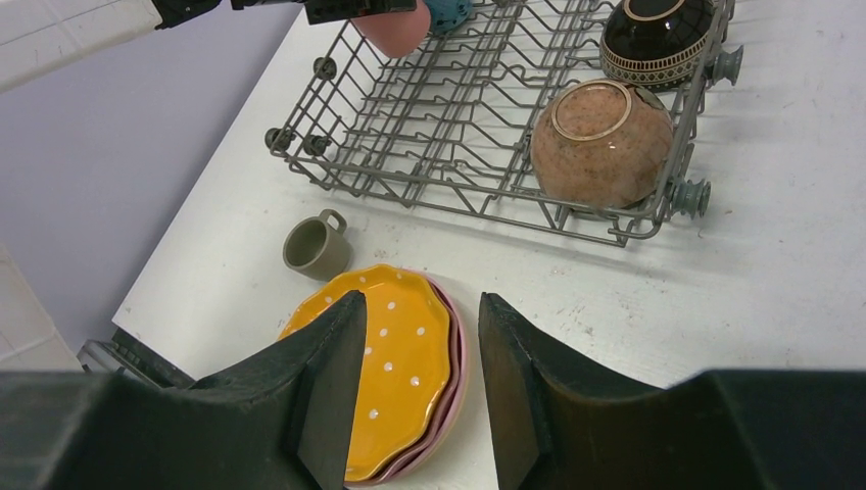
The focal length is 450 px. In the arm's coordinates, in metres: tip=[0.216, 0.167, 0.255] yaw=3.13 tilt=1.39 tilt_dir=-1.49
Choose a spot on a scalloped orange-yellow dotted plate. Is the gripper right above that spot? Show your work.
Scalloped orange-yellow dotted plate: pixel (406, 361)
Where the gripper would land: (574, 404)
Gap right in the picture ≈ -0.126 m
Gap up in the picture ≈ 0.039 m
Picture right, in the arm's axes = (cos(yaw), sin(yaw)) = (cos(3.13), sin(3.13)) = (-1.000, 0.012)
Picture up, in the arm's axes = (-sin(yaw), cos(yaw)) = (-0.012, -1.000)
Move = gap right · picture right + gap up · picture up = -0.126 · (-1.000, 0.012) + 0.039 · (-0.012, -1.000) = (0.126, -0.041) m
Goal = tip + move = (0.216, 0.167) + (0.126, -0.041) = (0.342, 0.126) m
Length of the move = √(0.126² + (-0.041)²) = 0.133 m
Lined up (within 0.02 m)? 0.133 ≥ 0.02, so no
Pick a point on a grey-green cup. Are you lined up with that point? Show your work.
Grey-green cup: pixel (317, 259)
Where the gripper would land: (574, 404)
Gap right in the picture ≈ -0.241 m
Gap up in the picture ≈ 0.162 m
Picture right, in the arm's axes = (cos(yaw), sin(yaw)) = (cos(3.13), sin(3.13)) = (-1.000, 0.012)
Picture up, in the arm's axes = (-sin(yaw), cos(yaw)) = (-0.012, -1.000)
Move = gap right · picture right + gap up · picture up = -0.241 · (-1.000, 0.012) + 0.162 · (-0.012, -1.000) = (0.239, -0.165) m
Goal = tip + move = (0.216, 0.167) + (0.239, -0.165) = (0.455, 0.002) m
Length of the move = √(0.239² + (-0.165)²) = 0.290 m
Lined up (within 0.02 m)? 0.290 ≥ 0.02, so no
